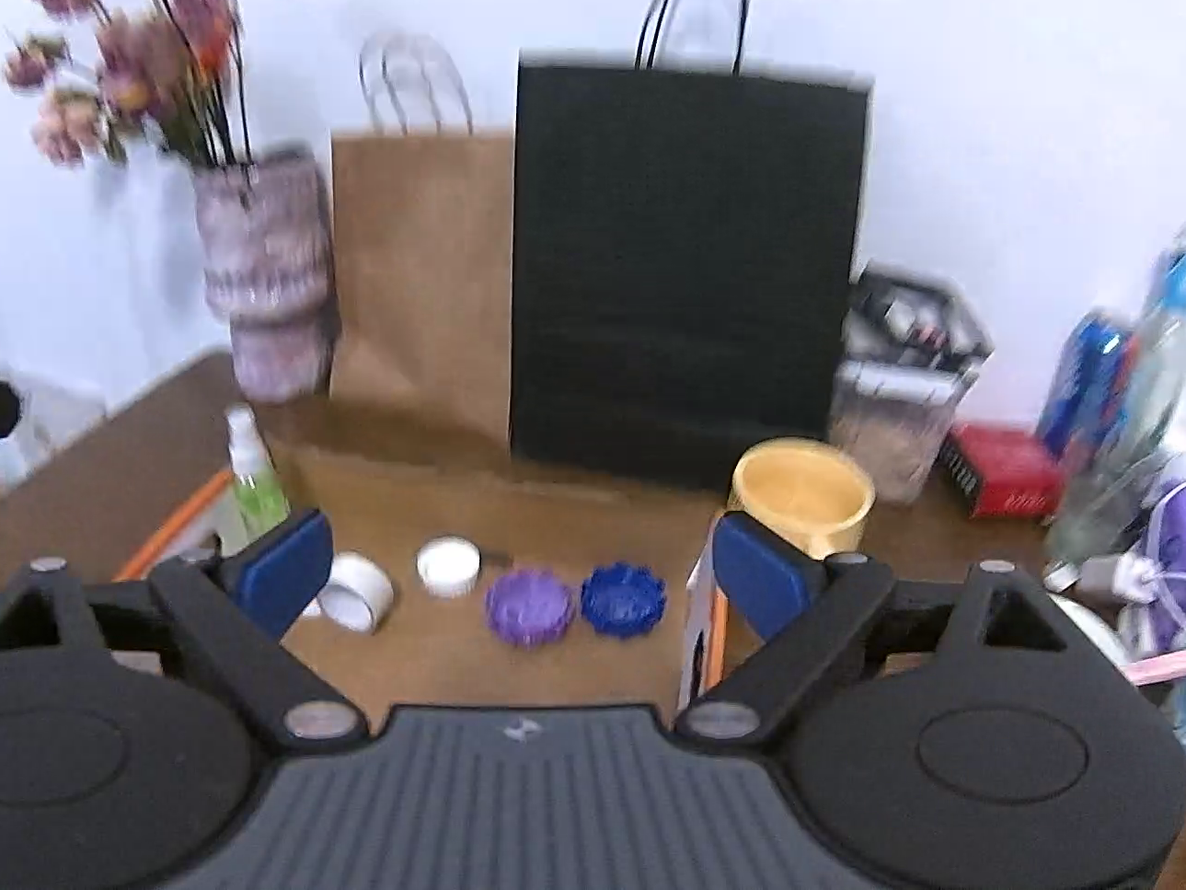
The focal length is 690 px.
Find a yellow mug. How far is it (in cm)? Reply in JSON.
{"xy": [801, 489], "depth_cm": 43.9}
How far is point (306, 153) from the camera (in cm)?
63.5
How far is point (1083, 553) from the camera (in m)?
0.394
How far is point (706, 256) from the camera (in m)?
0.471
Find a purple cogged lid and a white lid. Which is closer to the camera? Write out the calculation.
Purple cogged lid: at (531, 609), depth ≈ 40.0 cm
White lid: at (449, 563), depth ≈ 44.3 cm
Depths: 40.0 < 44.3
Closer: purple cogged lid
